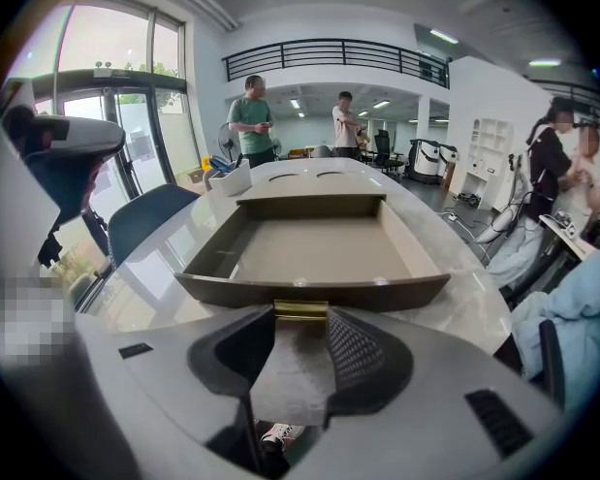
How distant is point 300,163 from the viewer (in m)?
0.82

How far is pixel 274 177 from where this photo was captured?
0.31 m

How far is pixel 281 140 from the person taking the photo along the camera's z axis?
585.3 centimetres

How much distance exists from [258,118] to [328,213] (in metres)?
1.76

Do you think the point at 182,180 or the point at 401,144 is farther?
the point at 401,144

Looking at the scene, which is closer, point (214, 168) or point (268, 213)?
point (268, 213)

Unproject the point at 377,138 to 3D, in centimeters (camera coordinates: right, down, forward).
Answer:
(167.6, -220.5, 254.6)

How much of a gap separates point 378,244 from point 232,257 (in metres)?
0.20

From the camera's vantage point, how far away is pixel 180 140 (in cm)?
204.4

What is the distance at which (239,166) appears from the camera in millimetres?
409

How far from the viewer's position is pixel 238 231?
22.3cm

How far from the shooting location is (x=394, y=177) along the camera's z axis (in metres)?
3.05

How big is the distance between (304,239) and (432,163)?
4152 millimetres

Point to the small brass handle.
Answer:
[300, 309]

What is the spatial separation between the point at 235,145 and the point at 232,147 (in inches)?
2.97

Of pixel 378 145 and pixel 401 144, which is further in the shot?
pixel 401 144

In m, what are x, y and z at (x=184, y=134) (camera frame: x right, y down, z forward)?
(-2.335, -2.101, 2.093)

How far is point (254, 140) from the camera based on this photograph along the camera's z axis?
4.530 ft
